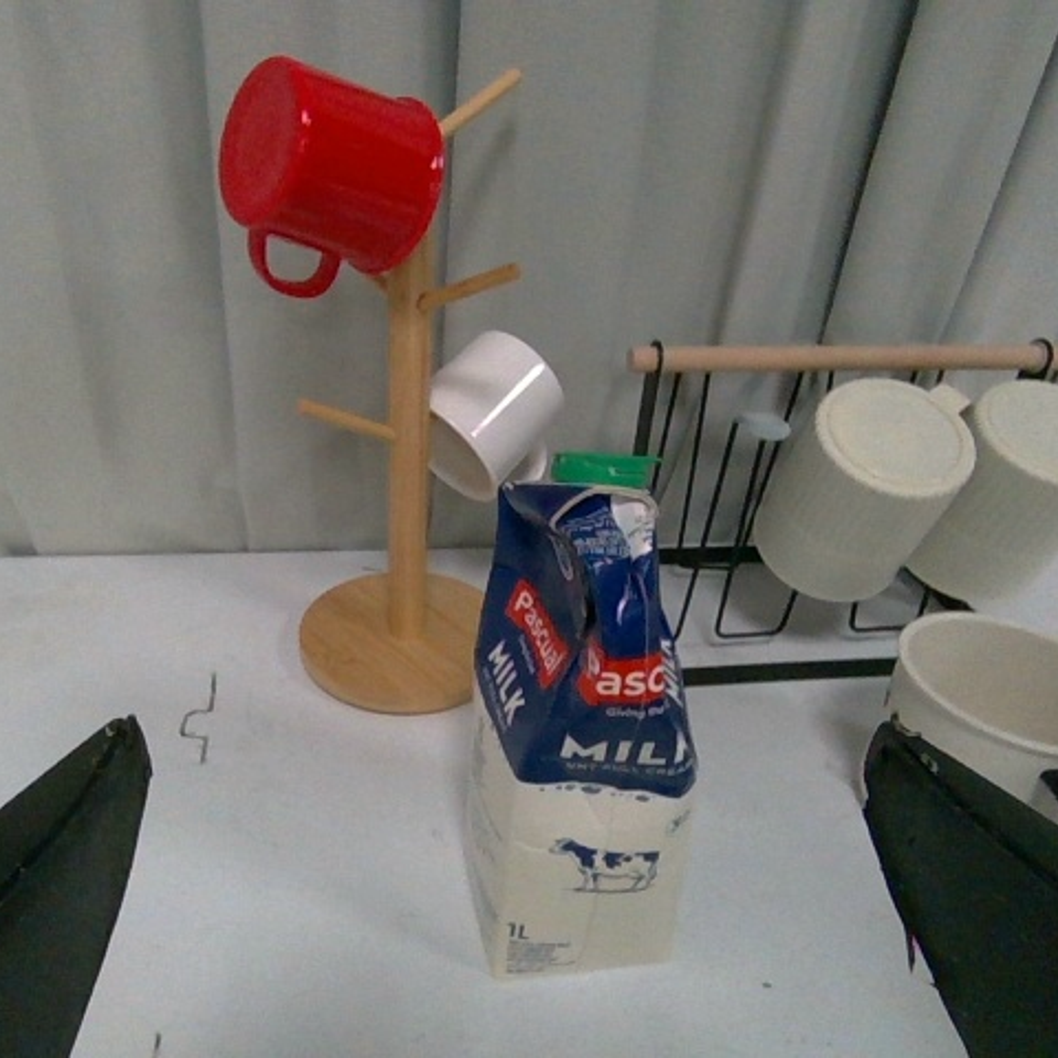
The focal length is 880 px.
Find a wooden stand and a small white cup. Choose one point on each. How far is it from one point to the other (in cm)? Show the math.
Wooden stand: pixel (389, 638), depth: about 51.1 cm
Small white cup: pixel (494, 395), depth: about 45.6 cm
Gap in the image plane: about 14.3 cm
Depth gap = 51.1 - 45.6 = 5.5 cm
Straight-line distance = sqrt(gap in the image plane^2 + depth gap^2) = sqrt(14.3^2 + 5.5^2) = 15.3 cm
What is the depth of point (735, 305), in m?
0.52
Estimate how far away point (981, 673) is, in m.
0.42
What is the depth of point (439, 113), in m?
0.45
